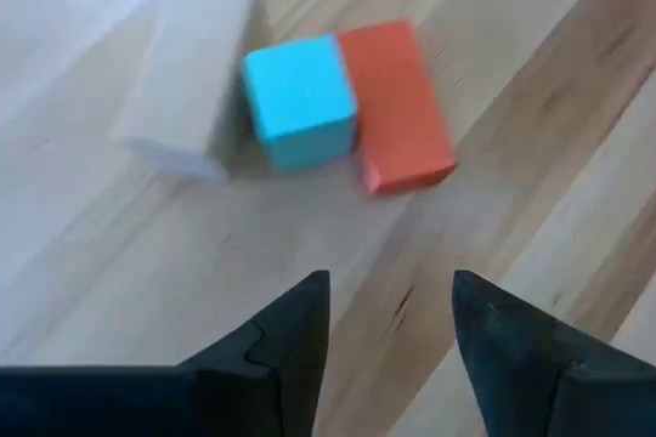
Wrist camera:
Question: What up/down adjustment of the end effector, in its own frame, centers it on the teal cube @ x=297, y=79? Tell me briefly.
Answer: The gripper should go 0.055 m up.

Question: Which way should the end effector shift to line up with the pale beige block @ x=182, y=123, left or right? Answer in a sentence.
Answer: In this image, the pale beige block @ x=182, y=123 sits on the gripper's left.

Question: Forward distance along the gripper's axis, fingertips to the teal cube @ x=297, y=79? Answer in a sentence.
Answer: Depth-wise, along the approach, the teal cube @ x=297, y=79 lies in front of the fingers by 0.031 m.

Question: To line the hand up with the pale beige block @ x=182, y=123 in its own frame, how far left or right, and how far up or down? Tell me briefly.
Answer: It's 0.063 m to the left and 0.043 m up.

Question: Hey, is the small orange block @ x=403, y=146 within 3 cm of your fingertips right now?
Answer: no

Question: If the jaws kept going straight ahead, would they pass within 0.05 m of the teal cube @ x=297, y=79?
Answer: no

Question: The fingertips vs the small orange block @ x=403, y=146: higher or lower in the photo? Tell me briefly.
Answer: In the photo, the fingertips appear lower than the small orange block @ x=403, y=146.

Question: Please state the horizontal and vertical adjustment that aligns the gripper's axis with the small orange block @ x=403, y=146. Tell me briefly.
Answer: You'd move 0.005 m to the right and 0.033 m up.

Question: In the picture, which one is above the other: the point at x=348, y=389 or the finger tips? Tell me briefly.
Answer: In the picture, the finger tips are above the point at x=348, y=389.

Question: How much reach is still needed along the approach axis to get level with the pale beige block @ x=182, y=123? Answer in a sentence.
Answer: Along the tool axis, the pale beige block @ x=182, y=123 sits beyond the tool tip by 0.022 m.

